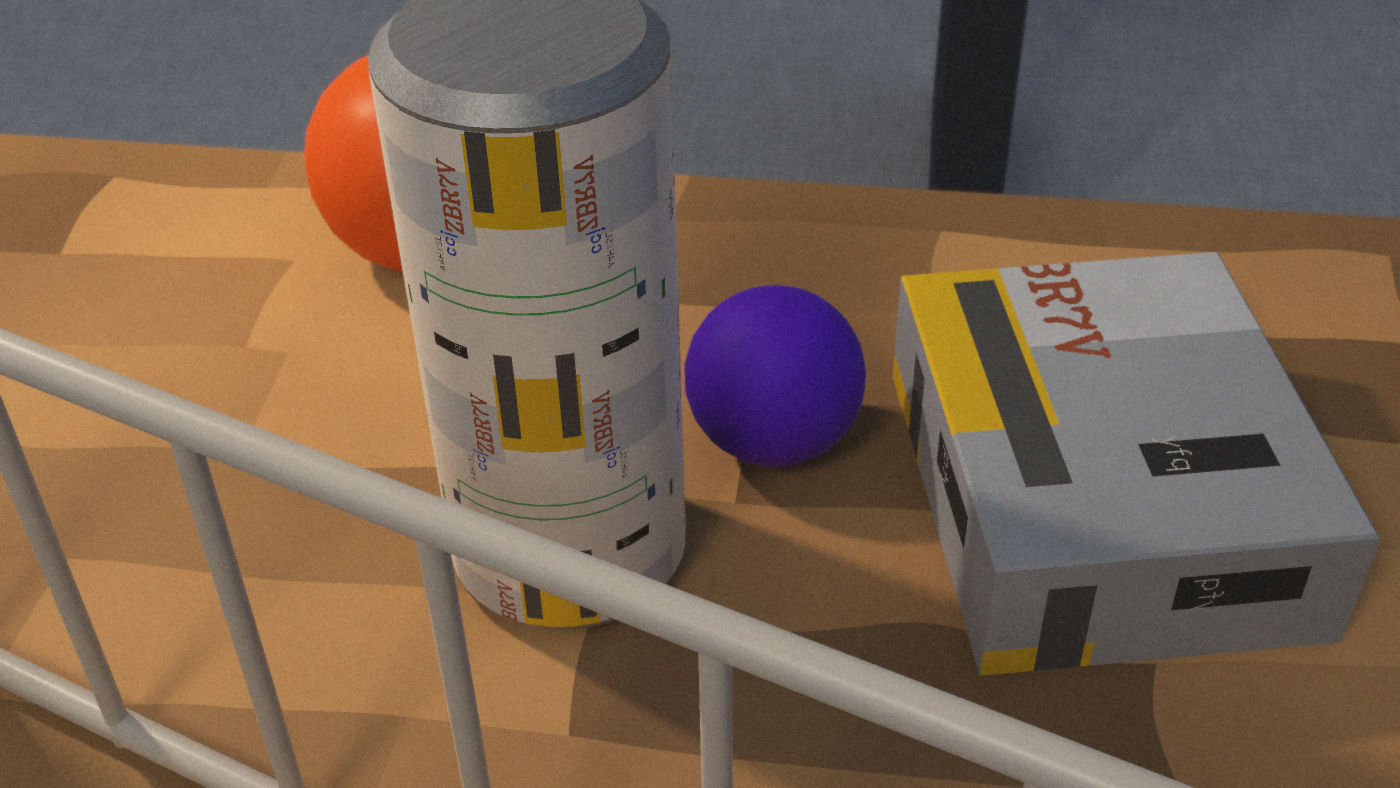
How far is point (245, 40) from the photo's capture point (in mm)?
2212

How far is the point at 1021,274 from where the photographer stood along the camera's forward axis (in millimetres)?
394

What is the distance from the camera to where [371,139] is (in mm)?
414

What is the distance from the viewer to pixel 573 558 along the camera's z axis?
8.76 inches

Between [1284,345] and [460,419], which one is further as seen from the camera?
[1284,345]

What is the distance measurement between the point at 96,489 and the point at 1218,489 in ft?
0.844

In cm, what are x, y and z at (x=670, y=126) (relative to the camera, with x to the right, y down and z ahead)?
(-0.5, -4.8, 29.4)

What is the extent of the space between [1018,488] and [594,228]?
111 millimetres

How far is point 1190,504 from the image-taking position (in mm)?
336

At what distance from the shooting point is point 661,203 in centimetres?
29.7

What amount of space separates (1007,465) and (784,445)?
0.053 m

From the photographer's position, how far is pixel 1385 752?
0.330 m

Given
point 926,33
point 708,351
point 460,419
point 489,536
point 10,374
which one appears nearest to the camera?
point 489,536

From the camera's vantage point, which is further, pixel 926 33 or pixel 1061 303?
pixel 926 33

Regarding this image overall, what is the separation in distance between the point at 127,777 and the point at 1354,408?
0.297 m

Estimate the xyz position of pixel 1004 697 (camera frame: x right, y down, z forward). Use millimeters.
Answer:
(64, 63, 342)

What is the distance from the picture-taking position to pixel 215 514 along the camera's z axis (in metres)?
0.261
